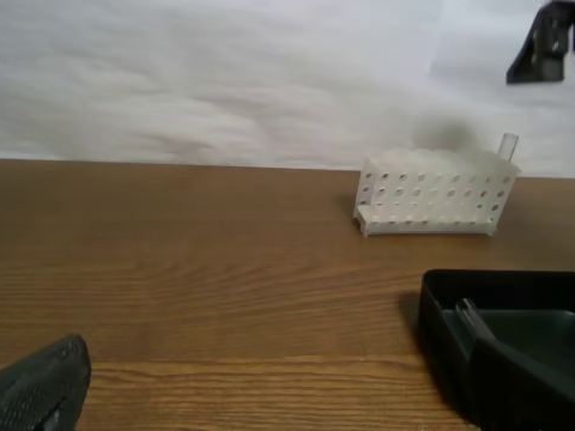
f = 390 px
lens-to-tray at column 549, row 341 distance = 34.7 cm
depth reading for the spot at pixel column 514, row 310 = 37.7 cm
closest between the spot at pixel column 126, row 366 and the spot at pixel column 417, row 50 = the spot at pixel column 126, row 366
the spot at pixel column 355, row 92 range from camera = 59.2 cm
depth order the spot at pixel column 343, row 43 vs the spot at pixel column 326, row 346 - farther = the spot at pixel column 343, row 43
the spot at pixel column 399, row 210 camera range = 47.5 cm
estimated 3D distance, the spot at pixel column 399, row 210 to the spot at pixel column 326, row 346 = 21.7 cm
